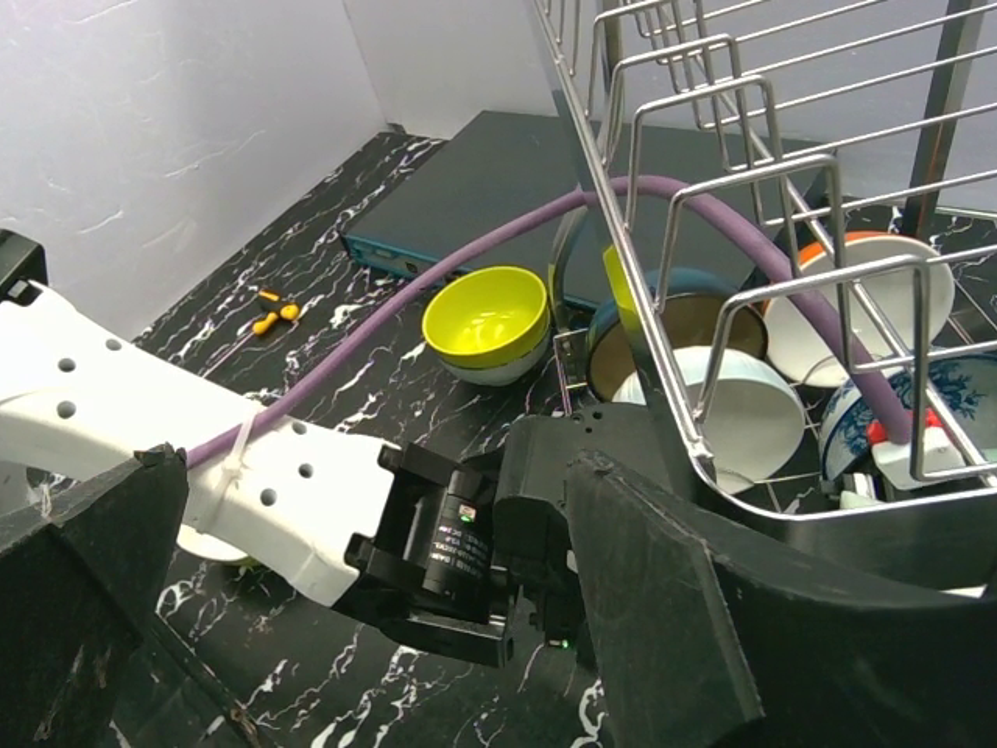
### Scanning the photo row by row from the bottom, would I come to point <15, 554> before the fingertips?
Yes.

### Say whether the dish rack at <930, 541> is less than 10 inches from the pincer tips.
Yes.

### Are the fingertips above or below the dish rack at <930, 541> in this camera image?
The fingertips appear above the dish rack at <930, 541> in the camera image.

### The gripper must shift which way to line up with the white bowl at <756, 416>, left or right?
Confirmed: right.

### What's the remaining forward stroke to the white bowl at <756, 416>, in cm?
16.4 centimeters along the approach axis.

